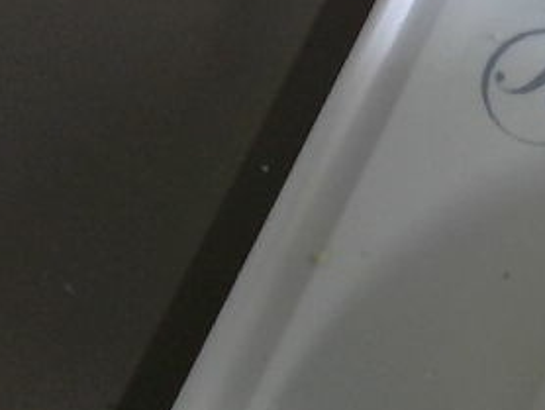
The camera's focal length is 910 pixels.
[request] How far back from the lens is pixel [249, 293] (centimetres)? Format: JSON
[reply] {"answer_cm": 17.7}
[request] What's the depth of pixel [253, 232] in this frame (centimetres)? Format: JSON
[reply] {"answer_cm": 18.1}
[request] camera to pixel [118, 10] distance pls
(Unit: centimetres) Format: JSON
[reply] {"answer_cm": 17.6}
